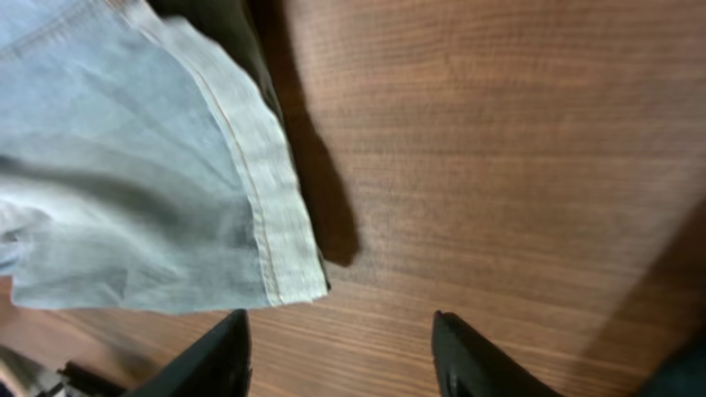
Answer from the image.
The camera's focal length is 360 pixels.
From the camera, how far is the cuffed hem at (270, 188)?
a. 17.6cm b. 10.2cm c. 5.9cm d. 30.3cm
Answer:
a.
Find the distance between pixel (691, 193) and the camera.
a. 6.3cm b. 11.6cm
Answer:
b.
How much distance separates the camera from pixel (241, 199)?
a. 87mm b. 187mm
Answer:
b.
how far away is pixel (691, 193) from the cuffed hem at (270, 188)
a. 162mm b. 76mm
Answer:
a.
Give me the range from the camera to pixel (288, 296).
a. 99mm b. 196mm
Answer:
b.
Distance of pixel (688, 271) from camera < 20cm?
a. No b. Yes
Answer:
b.
